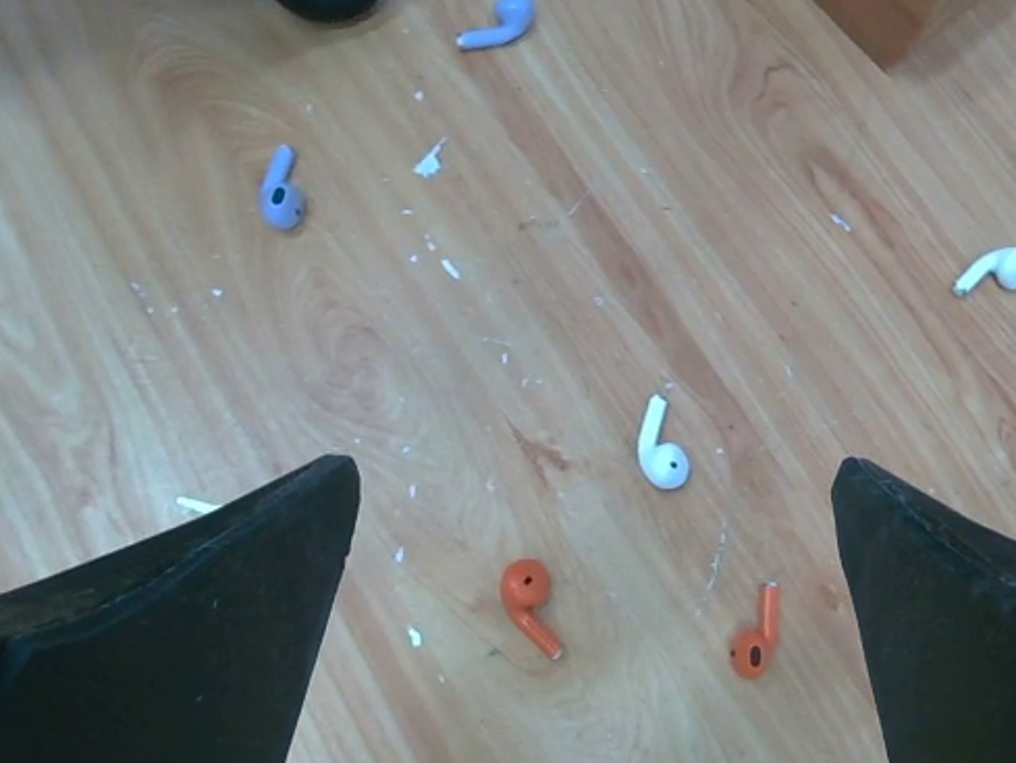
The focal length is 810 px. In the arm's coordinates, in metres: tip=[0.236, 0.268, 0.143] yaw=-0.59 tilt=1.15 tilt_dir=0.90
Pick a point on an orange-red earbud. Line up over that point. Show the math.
Orange-red earbud: pixel (524, 585)
Spot straight below the gripper: (541, 535)
Error right in the image: about -0.006 m
Error up in the image: about -0.016 m
Image right, in the arm's axes = (cos(yaw), sin(yaw)) = (cos(-0.59), sin(-0.59)) = (0.831, -0.556)
Image up, in the arm's axes = (-sin(yaw), cos(yaw)) = (0.556, 0.831)
Move = error right * image right + error up * image up = -0.006 * (0.831, -0.556) + (-0.016) * (0.556, 0.831) = (-0.014, -0.010) m
New position = tip + move = (0.236, 0.268) + (-0.014, -0.010) = (0.222, 0.258) m
Distance to move = sqrt((-0.014)^2 + (-0.010)^2) = 0.017 m
Lined up before moving (within 0.02 m)? 0.017 < 0.02, so yes
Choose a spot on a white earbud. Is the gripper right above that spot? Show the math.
White earbud: pixel (663, 462)
Spot straight below the gripper: (541, 535)
Error right in the image: about 0.039 m
Error up in the image: about 0.024 m
Image right, in the arm's axes = (cos(yaw), sin(yaw)) = (cos(-0.59), sin(-0.59)) = (0.831, -0.556)
Image up, in the arm's axes = (-sin(yaw), cos(yaw)) = (0.556, 0.831)
Move = error right * image right + error up * image up = 0.039 * (0.831, -0.556) + 0.024 * (0.556, 0.831) = (0.046, -0.002) m
New position = tip + move = (0.236, 0.268) + (0.046, -0.002) = (0.282, 0.266) m
Distance to move = sqrt(0.046^2 + (-0.002)^2) = 0.046 m
Lined up (within 0.02 m)? 0.046 >= 0.02, so no
